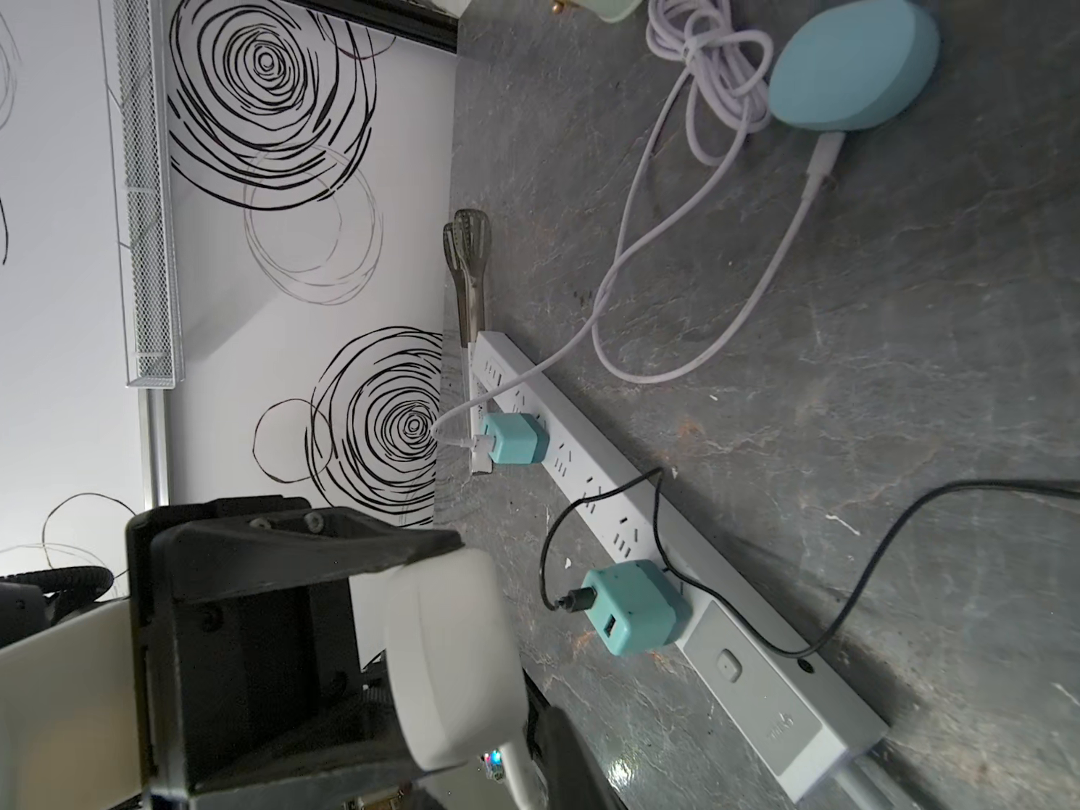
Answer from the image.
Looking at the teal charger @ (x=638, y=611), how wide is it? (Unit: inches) 2.3 in
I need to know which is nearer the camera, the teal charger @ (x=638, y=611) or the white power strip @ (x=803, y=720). the white power strip
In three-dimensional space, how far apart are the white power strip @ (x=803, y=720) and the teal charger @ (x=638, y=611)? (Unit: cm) 8.8 cm
